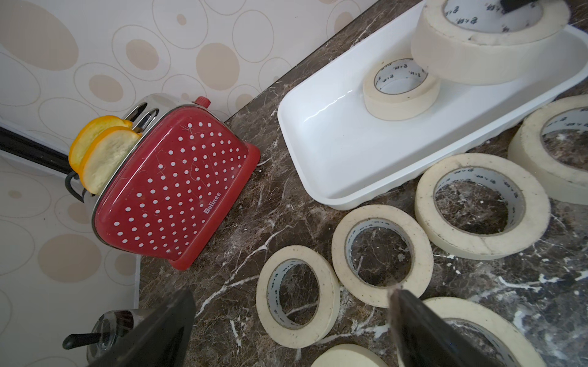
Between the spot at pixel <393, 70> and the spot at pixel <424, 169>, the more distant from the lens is the spot at pixel <393, 70>.
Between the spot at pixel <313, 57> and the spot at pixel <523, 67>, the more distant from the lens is the spot at pixel <313, 57>.
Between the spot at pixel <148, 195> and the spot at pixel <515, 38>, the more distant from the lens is the spot at pixel <148, 195>.
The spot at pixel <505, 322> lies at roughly 19cm from the camera.
